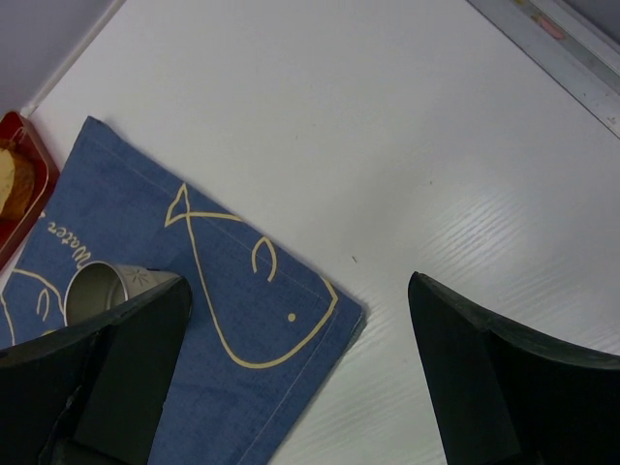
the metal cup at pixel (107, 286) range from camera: 35 cm
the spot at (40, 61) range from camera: 52 cm
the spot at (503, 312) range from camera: 26 cm
